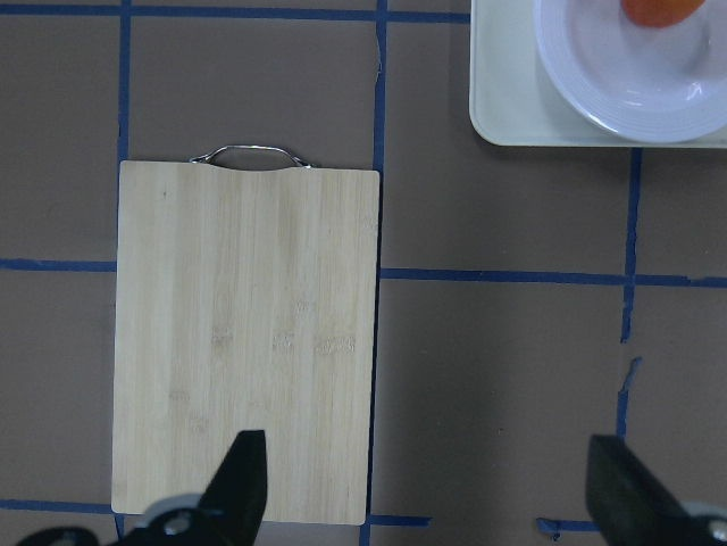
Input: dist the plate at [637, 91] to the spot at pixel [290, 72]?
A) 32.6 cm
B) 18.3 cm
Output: A)
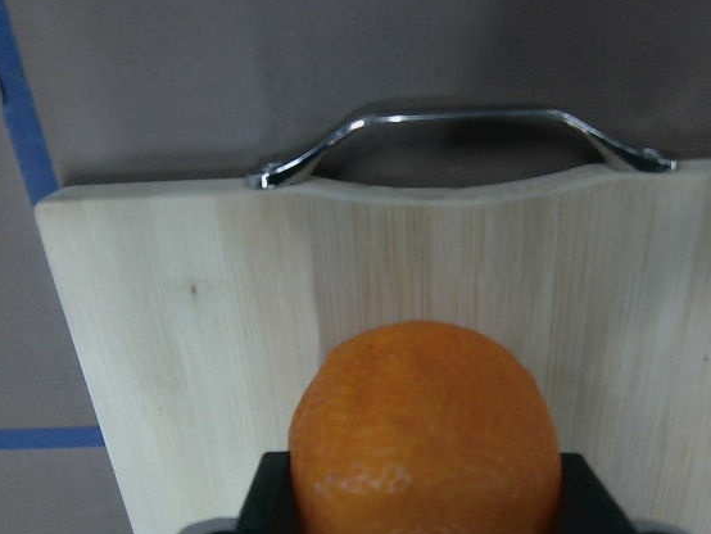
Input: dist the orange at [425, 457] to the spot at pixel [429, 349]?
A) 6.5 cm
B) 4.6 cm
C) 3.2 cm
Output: C)
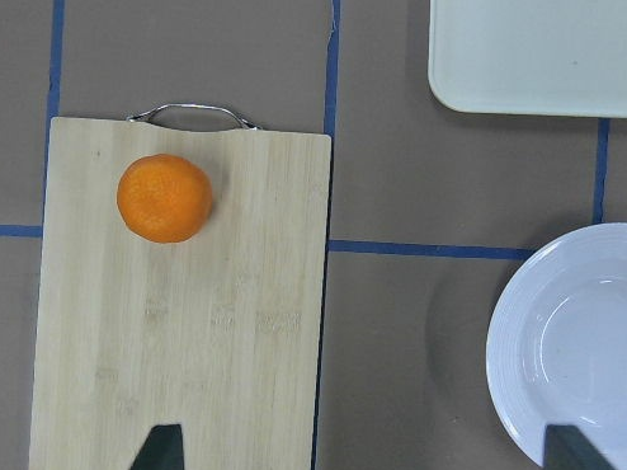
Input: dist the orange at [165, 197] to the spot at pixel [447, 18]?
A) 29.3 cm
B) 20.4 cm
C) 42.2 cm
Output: A)
